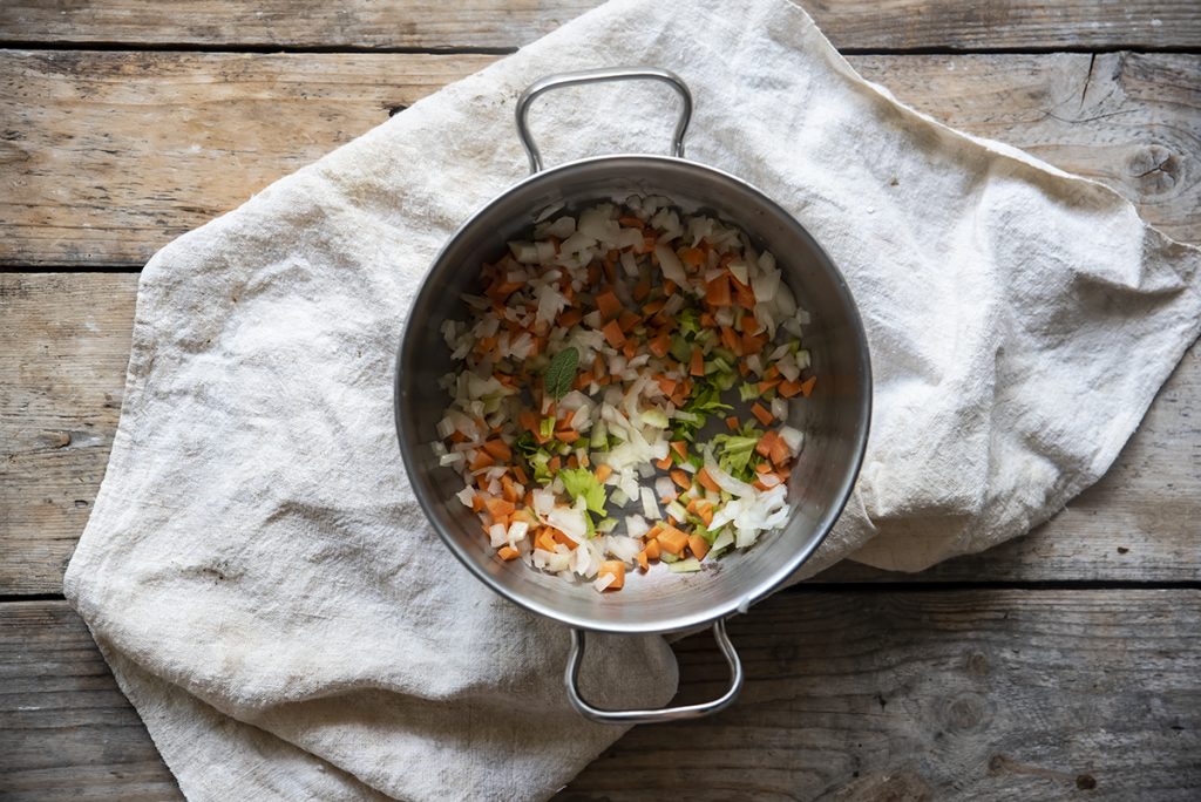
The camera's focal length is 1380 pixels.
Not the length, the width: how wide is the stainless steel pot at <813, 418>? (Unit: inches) 8.5 inches
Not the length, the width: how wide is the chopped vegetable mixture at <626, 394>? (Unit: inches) 7.5 inches
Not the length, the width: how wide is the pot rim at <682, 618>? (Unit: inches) 8.2 inches
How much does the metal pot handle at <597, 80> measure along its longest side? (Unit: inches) 3.0 inches
